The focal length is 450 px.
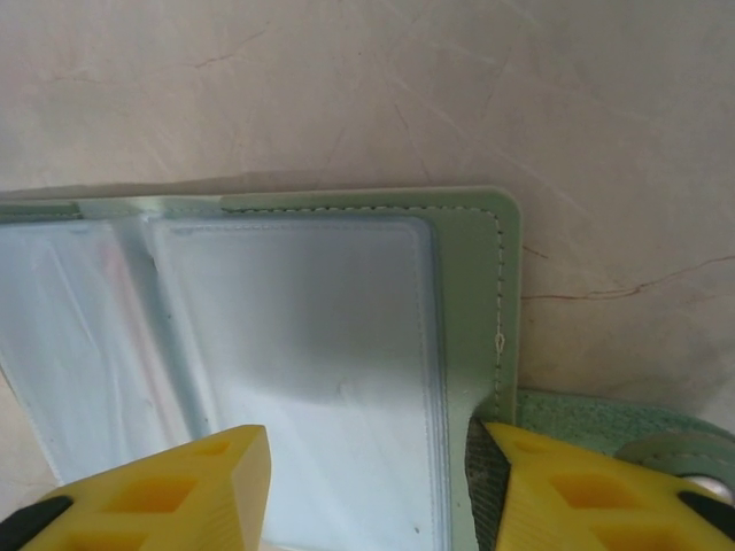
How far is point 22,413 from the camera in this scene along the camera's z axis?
0.543 feet

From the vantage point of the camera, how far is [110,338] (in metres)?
0.114

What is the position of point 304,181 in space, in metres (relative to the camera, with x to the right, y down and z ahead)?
(-0.011, -0.019, 0.089)

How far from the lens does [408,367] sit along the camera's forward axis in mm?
90

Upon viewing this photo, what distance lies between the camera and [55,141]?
0.351 feet

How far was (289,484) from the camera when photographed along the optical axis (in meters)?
0.115

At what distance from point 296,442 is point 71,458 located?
93 millimetres

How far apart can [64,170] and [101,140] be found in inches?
0.64

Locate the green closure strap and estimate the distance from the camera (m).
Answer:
(620,431), 0.086 m

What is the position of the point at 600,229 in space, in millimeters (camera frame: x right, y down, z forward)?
(40, -8, 74)

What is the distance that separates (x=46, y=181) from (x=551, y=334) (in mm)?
124

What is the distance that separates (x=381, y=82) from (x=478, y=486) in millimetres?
76

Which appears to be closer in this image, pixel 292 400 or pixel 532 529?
pixel 532 529

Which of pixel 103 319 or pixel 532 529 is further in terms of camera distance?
pixel 103 319

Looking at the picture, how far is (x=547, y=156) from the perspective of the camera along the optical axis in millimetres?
73

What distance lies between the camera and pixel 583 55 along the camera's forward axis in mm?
66

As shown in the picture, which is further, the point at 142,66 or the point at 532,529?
the point at 142,66

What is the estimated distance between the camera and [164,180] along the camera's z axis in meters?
0.101
